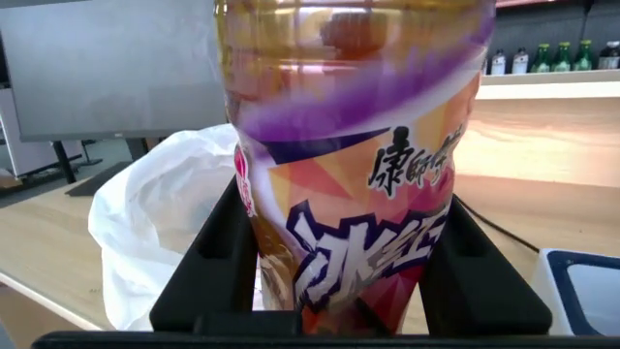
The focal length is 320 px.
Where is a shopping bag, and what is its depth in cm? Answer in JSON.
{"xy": [170, 233], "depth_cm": 43.3}
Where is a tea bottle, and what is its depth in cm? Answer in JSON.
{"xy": [354, 165], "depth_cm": 6.4}
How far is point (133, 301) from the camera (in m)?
0.304
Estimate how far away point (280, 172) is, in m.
0.069
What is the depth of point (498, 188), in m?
0.523
